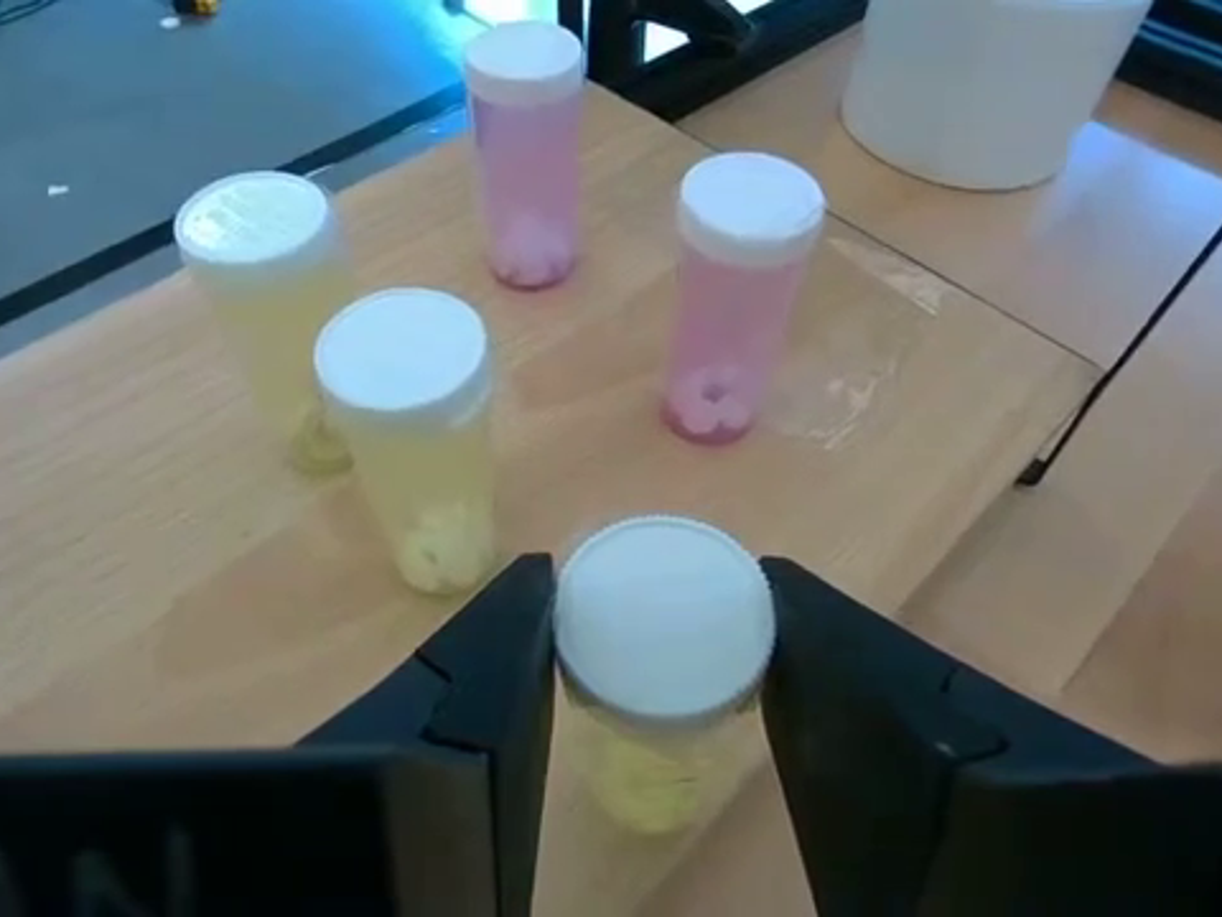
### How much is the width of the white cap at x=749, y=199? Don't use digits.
Twenty-six millimetres

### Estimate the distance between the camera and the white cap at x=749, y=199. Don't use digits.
One hundred fifty millimetres

